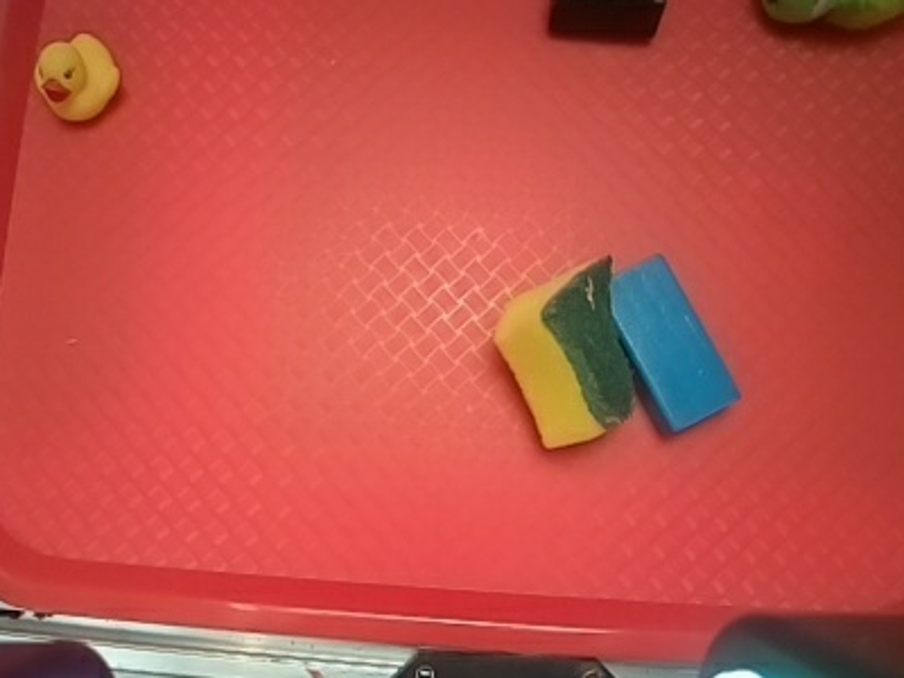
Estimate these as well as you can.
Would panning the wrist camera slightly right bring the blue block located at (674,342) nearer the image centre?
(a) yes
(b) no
a
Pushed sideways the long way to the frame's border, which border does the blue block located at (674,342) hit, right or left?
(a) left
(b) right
a
